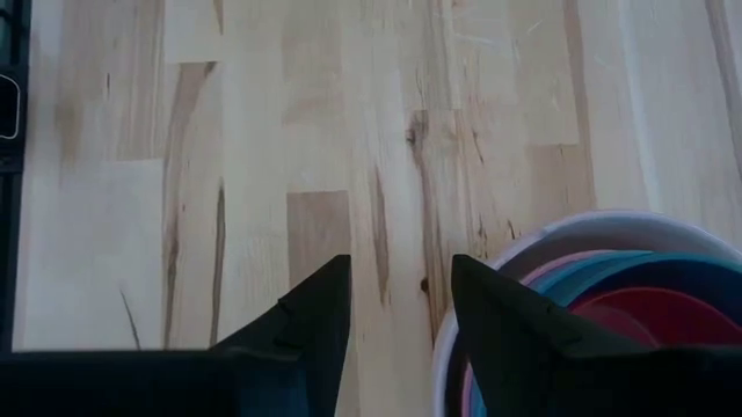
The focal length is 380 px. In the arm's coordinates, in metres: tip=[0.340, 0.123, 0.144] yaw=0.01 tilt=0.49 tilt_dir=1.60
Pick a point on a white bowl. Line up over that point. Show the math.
White bowl: at (580, 222)
Spot straight below the gripper: (388, 265)
Gap right in the picture ≈ 0.092 m
Gap up in the picture ≈ 0.022 m
Picture right, in the arm's axes = (cos(yaw), sin(yaw)) = (cos(0.01), sin(0.01)) = (1.000, 0.010)
Picture up, in the arm's axes = (-sin(yaw), cos(yaw)) = (-0.010, 1.000)
Move = gap right × picture right + gap up × picture up = 0.092 × (1.000, 0.010) + 0.022 × (-0.010, 1.000) = (0.092, 0.023) m
Target = tip + move = (0.340, 0.123) + (0.092, 0.023) = (0.432, 0.146) m
Length of the move = √(0.092² + 0.023²) = 0.095 m
Already lined up (within 0.02 m)? 0.095 ≥ 0.02, so no
